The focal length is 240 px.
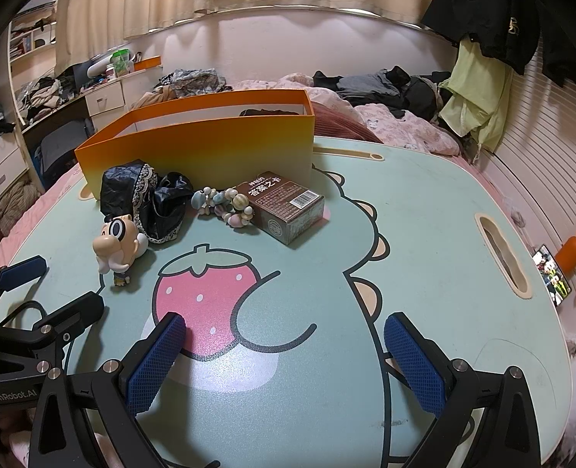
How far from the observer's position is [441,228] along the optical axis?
0.558 ft

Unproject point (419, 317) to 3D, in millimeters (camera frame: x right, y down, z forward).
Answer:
(75, 46, 113)

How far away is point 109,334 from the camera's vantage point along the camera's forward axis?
9.9 cm

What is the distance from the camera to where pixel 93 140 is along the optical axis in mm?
182

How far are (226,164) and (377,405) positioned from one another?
18.9cm

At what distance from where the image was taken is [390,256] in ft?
0.483

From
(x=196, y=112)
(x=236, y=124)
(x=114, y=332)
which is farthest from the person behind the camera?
(x=196, y=112)

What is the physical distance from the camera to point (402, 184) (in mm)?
217

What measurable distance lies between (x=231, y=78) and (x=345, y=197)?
1.434 metres

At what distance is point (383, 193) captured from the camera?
0.663 ft

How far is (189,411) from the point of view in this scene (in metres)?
0.077

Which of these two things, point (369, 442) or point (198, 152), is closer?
point (369, 442)

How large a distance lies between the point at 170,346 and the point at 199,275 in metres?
0.054

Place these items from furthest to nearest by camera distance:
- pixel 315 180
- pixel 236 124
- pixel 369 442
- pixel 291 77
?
pixel 291 77, pixel 315 180, pixel 236 124, pixel 369 442

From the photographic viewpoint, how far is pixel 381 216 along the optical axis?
6.99 inches

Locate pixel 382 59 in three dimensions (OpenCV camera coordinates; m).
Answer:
(0.530, -0.983, 0.978)

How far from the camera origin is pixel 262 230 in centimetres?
16.3

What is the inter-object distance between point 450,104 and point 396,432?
119.7 cm

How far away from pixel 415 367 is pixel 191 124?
19.9 centimetres

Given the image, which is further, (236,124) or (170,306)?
(236,124)

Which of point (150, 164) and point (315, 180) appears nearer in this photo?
point (150, 164)

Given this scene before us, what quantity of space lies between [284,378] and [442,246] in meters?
0.147

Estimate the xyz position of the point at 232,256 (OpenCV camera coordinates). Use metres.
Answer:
(-0.035, 0.014, 0.146)
